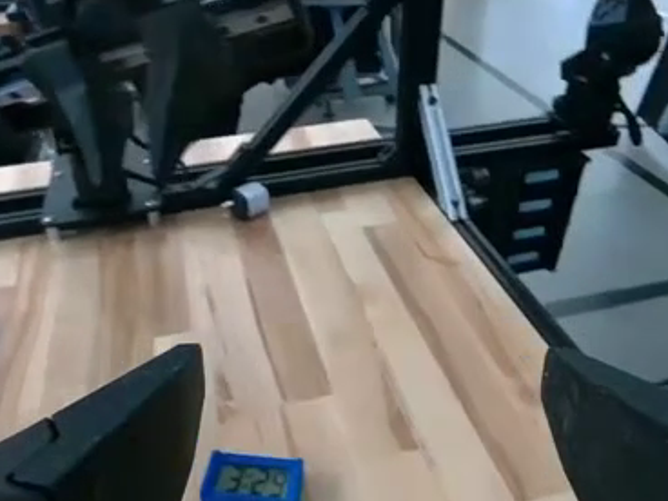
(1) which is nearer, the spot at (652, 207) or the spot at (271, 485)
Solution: The spot at (271, 485).
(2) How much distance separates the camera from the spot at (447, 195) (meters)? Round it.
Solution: Roughly 0.65 metres.
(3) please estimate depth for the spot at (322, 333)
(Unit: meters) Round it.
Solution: Roughly 0.50 metres.
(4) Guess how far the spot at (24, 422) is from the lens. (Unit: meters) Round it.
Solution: Roughly 0.42 metres.
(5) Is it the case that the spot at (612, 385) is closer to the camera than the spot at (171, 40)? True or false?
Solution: True.
